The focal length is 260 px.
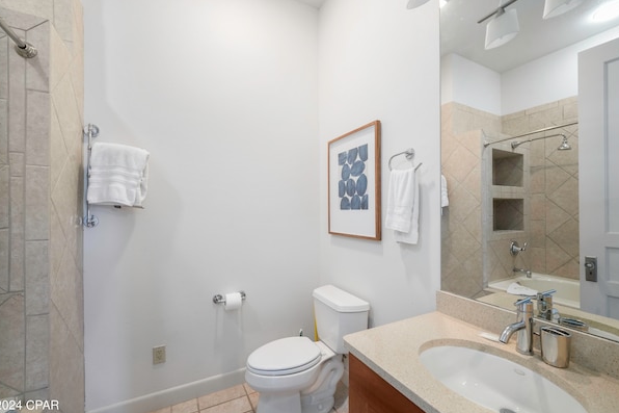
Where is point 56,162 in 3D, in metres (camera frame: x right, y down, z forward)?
(-1.13, -0.20, 1.20)

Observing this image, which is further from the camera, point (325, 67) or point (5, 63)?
point (325, 67)

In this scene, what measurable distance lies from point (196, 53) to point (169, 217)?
1.10m

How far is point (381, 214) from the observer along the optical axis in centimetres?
153

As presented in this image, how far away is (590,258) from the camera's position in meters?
0.80

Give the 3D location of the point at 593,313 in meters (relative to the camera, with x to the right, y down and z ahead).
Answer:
(0.88, 0.33, 0.79)

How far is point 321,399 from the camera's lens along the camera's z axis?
162cm

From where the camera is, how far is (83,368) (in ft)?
4.91

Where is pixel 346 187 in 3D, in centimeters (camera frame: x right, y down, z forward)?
(26, -13, 180)

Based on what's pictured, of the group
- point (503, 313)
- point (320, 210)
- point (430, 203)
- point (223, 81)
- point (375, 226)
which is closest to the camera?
point (503, 313)

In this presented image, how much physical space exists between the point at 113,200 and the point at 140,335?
0.84 m

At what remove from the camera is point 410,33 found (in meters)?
1.31

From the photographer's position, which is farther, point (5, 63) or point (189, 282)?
point (189, 282)

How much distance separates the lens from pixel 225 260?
184 cm

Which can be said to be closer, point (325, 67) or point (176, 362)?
point (176, 362)

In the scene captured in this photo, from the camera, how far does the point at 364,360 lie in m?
0.87

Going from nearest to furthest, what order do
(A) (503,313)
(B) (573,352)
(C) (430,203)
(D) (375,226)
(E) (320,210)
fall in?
(B) (573,352), (A) (503,313), (C) (430,203), (D) (375,226), (E) (320,210)

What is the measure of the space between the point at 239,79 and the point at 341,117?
2.55ft

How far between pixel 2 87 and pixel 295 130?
1.50 m

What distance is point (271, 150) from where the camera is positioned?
6.52 ft

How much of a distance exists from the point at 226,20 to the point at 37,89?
3.99 ft

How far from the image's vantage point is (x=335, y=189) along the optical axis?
1.93 meters

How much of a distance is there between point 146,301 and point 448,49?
2.12 metres
